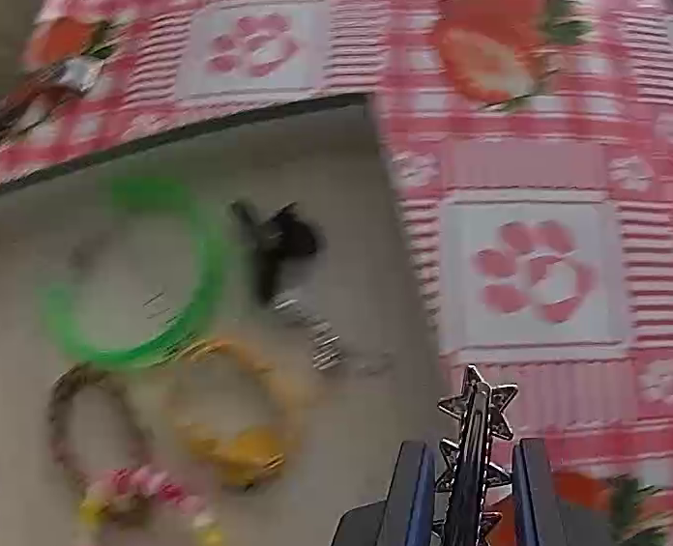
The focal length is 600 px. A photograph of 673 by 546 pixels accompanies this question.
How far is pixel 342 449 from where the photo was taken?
0.208 meters

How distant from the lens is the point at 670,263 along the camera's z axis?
22.5 cm

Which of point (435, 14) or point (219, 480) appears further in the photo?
point (435, 14)

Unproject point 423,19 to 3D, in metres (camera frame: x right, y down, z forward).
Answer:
(0.039, -0.130, 0.286)

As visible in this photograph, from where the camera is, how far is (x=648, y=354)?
212 mm

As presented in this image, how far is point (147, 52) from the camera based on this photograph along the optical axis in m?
0.299

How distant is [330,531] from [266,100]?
19.1 cm

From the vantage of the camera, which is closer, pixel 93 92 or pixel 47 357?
pixel 47 357

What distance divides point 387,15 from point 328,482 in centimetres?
22.5

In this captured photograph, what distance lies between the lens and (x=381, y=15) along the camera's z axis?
0.289m

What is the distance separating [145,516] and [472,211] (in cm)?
17.8

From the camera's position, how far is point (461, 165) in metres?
0.251

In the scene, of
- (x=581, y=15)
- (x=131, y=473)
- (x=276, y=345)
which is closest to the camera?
(x=131, y=473)

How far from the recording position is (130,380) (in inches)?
8.81

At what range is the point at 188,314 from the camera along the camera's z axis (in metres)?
0.223

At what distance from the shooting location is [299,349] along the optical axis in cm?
22.3

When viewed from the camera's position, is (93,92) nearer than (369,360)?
No

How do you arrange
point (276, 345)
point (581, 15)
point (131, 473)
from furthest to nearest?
point (581, 15) → point (276, 345) → point (131, 473)

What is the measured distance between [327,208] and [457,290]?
0.063 meters

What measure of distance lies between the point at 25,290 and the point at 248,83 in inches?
5.58

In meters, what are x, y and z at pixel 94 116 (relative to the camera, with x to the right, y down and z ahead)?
(-0.130, -0.081, 0.289)

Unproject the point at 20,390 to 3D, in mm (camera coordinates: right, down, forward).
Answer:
(-139, 47, 229)

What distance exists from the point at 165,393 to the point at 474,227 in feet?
0.459
